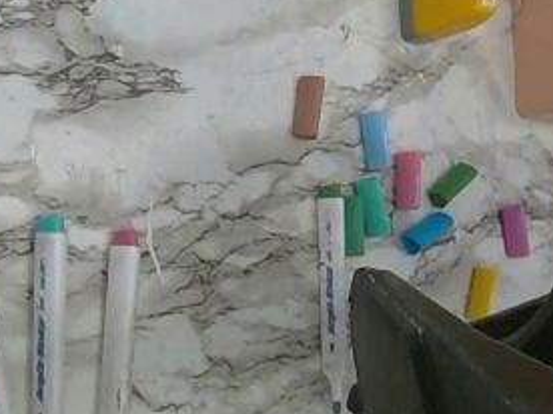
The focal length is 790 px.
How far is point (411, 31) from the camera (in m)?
0.424
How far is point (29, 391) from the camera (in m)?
0.311
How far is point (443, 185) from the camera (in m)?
0.432
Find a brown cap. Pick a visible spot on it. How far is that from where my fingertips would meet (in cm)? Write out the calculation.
Where the fingertips would meet: at (167, 288), depth ≈ 14.9 cm
Brown cap: at (307, 107), depth ≈ 38.2 cm
Ahead = object depth - fingertip depth = 38.2 - 14.9 = 23.3 cm
Right of the fingertips ≈ 5.7 cm
Down from the fingertips ≈ -5.9 cm
Straight-line distance = √(ahead² + right² + down²) = √(23.3² + 5.7² + (-5.9)²) = 24.7 cm
